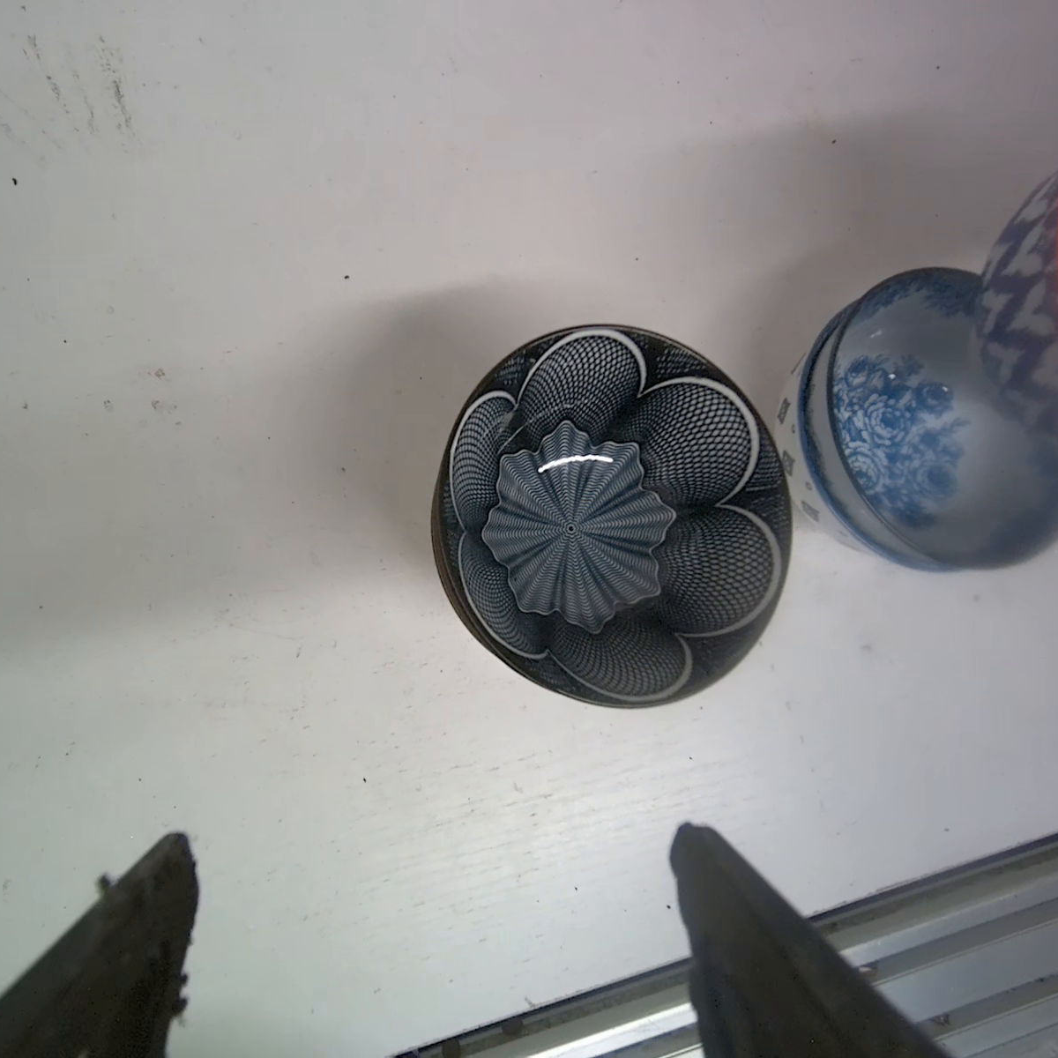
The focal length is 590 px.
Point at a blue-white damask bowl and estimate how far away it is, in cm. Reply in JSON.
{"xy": [962, 479], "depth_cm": 28.3}
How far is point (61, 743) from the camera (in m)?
0.261
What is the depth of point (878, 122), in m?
0.338
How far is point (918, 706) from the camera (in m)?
0.298
